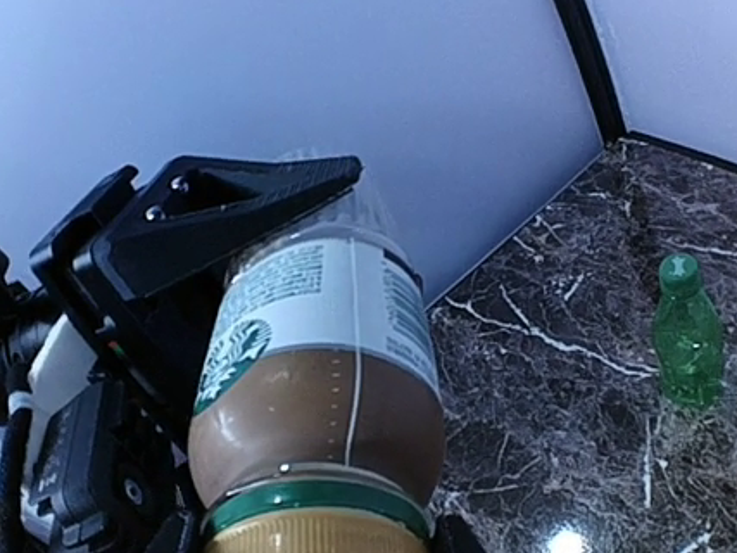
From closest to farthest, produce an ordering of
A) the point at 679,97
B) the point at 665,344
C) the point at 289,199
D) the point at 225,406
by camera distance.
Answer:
the point at 225,406, the point at 289,199, the point at 665,344, the point at 679,97

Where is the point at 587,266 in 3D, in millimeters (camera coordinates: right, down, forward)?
(251, -9, 648)

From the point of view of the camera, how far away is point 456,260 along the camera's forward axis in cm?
77.8

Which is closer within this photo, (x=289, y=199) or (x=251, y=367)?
(x=251, y=367)

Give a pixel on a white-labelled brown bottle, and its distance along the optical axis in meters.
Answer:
[313, 398], 0.099 meters

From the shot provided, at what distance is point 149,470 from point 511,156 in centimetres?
69.0

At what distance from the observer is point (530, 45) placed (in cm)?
70.7

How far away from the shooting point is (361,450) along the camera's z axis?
97 mm

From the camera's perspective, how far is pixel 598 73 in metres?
0.749

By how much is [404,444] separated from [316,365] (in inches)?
0.83

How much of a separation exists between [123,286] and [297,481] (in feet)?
0.340

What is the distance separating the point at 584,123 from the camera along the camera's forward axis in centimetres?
79.9

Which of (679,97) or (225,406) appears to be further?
(679,97)

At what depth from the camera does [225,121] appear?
22.51 inches

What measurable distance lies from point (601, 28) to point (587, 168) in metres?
0.192

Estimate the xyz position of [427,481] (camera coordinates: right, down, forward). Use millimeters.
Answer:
(11, 37, 104)

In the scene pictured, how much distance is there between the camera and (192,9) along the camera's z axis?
512mm

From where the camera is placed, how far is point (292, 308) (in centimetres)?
11.9
